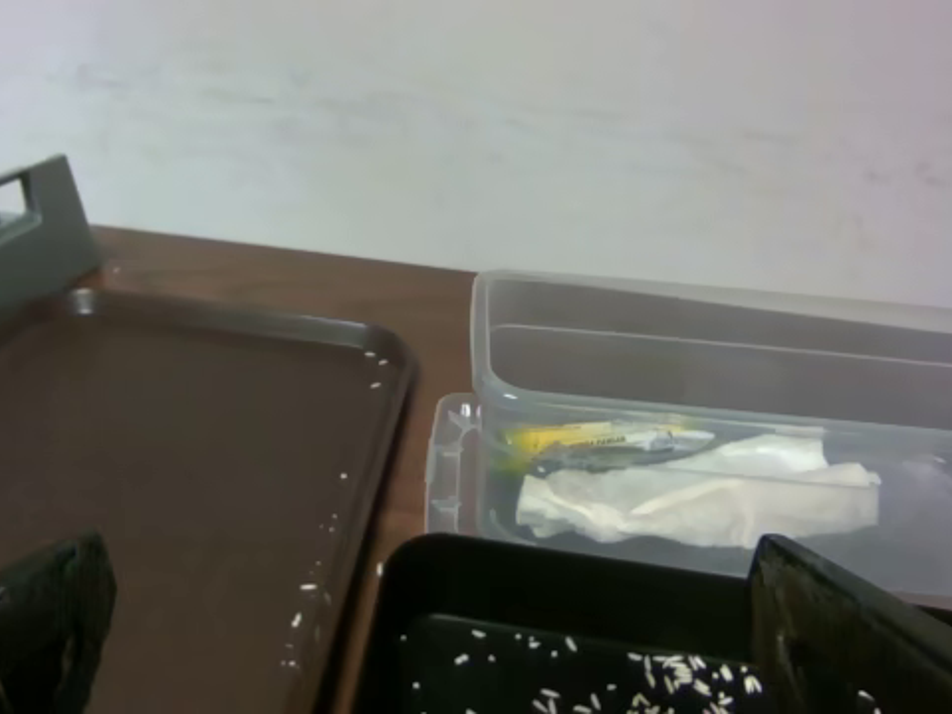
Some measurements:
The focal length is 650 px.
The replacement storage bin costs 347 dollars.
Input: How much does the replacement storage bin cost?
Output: 347 dollars
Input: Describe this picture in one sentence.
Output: Between dark gripper fingers, a brown tray and a black container with scattered white grain-like bits sit on a brown surface near a clear plastic bin, with a pale wall behind.
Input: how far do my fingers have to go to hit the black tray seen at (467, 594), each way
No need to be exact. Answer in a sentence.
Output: I'd say 19 mm to the right, 140 mm down and 140 mm forward.
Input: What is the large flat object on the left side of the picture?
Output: A dark brown tray
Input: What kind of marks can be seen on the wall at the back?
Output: The pale wall has faint grey smudges and streaks.
